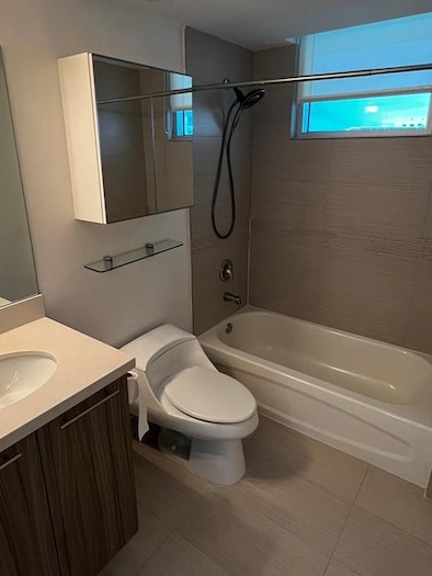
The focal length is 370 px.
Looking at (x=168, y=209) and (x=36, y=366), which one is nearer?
(x=36, y=366)

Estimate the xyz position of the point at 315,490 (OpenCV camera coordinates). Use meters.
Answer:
(0.49, 1.00, 1.91)

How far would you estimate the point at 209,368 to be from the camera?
2.16 m

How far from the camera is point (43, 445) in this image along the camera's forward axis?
1.09m

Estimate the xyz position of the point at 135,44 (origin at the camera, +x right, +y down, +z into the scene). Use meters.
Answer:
(-0.40, -1.19, 1.71)

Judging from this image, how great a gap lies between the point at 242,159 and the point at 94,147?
1399 millimetres

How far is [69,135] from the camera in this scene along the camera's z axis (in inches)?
60.5

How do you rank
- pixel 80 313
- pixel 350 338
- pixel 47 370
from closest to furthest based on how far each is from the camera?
pixel 47 370
pixel 80 313
pixel 350 338

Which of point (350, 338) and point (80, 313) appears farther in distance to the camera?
point (350, 338)

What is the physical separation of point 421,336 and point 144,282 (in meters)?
1.83

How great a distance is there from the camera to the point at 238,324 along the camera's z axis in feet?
9.72

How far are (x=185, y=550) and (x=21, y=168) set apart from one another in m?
1.73

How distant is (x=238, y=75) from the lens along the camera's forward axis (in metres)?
2.43

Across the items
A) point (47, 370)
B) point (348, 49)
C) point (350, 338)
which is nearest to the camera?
point (47, 370)

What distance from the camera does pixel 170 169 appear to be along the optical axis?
1.93 m

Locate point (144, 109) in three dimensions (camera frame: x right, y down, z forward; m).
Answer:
(-0.35, -0.88, 1.73)

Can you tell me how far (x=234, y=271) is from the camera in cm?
288

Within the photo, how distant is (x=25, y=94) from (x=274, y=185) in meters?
1.79

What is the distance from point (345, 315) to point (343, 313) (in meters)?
0.02

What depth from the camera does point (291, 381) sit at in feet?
7.25

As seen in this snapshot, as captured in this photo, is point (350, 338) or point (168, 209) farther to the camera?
point (350, 338)

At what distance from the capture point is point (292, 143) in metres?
2.55

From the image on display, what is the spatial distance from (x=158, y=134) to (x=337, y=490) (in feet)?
6.60
